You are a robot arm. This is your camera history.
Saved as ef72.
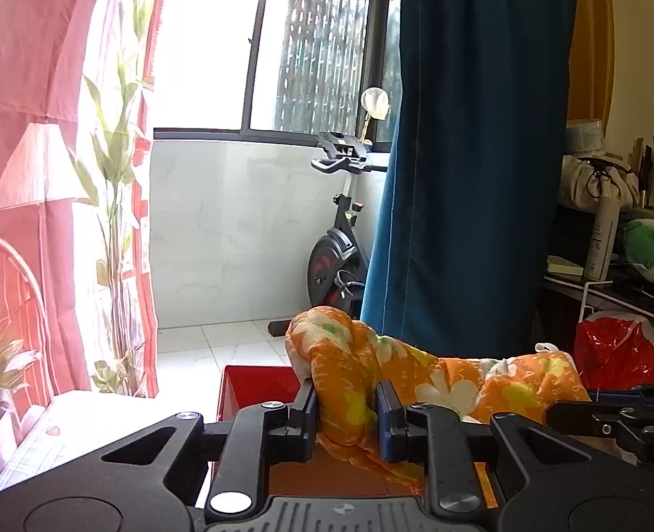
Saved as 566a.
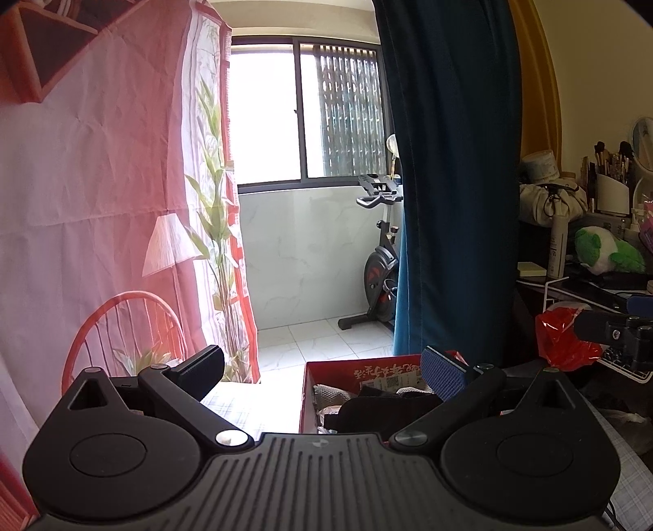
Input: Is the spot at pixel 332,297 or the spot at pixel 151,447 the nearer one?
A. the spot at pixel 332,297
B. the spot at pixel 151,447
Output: B. the spot at pixel 151,447
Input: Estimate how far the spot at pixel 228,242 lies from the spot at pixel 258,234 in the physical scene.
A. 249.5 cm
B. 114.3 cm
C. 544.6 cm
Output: B. 114.3 cm
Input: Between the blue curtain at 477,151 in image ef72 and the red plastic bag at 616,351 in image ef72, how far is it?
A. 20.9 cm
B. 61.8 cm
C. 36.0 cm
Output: C. 36.0 cm
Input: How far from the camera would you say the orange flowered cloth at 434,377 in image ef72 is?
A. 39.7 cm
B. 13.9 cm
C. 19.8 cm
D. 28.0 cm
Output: C. 19.8 cm
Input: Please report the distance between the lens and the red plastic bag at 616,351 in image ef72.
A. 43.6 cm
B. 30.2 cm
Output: A. 43.6 cm
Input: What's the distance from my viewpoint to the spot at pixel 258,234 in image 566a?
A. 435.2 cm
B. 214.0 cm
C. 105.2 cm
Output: B. 214.0 cm
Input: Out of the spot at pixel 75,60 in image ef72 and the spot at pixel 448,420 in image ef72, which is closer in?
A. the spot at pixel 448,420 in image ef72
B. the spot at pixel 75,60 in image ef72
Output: A. the spot at pixel 448,420 in image ef72
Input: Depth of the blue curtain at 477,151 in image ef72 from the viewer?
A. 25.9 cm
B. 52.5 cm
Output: B. 52.5 cm
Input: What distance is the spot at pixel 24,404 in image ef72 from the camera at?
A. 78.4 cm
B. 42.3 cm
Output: B. 42.3 cm
